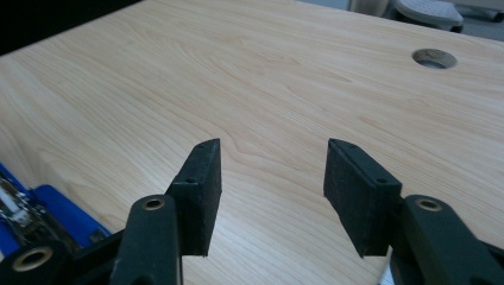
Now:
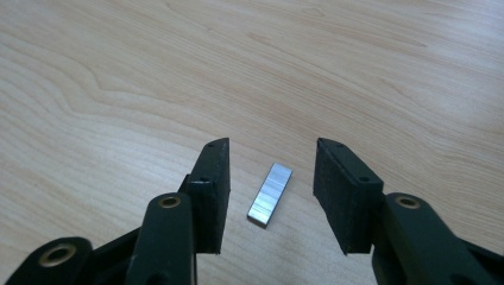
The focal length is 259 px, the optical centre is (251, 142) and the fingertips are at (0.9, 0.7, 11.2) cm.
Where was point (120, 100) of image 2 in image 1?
[255, 162]
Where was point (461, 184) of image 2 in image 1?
out of view
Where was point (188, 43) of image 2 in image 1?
[307, 120]
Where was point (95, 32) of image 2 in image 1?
[232, 105]
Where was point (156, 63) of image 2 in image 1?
[282, 135]
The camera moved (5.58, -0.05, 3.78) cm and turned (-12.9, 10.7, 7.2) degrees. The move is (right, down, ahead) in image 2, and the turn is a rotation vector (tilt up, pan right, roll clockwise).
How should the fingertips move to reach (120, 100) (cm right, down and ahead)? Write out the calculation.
In image 1: (255, 162)
Lens distortion: small
Corrected for the turn = (255, 162) rotated by (12.9, -10.7, -7.2) degrees = (205, 106)
Parallax in x = 205 − 120 = 85 px
Pixels from centre = 205 − 251 = -46 px
Depth = (focal length × move right − pixels from centre × move ahead) ÷ parallax = (259 × 5.58 − (-46) × 3.78) ÷ 85 = (1445.22 − (-173.88)) ÷ 85 = 1619.1 ÷ 85 = 19.0 cm
Right of the camera = (x − centre x) × depth ÷ focal length = (120 − 251) × 19.0 ÷ 259 = -9.6 cm
Down from the camera = (y − centre y) × depth ÷ focal length = (100 − 142) × 19.0 ÷ 259 = -3.1 cm
From the fingertips = (right, down, depth) − fingertips = (-9.6, -3.1, 19.0) − (0.9, 0.7, 11.2) = (-10.5, -3.8, 7.8) cm
Would the fingertips close on that exact spot? no
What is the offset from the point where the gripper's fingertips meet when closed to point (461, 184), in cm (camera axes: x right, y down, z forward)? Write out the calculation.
In image 1: out of view, so can't triangulate
Depth by eye ≈ 15.9 cm
Right of the camera ≈ 13.1 cm
Down from the camera ≈ 2.6 cm
From the fingertips = (right, down, depth) − fingertips = (13.1, 2.6, 15.9) − (0.9, 0.7, 11.2) = (12.2, 1.9, 4.7) cm
Would the fingertips close on that exact spot? no
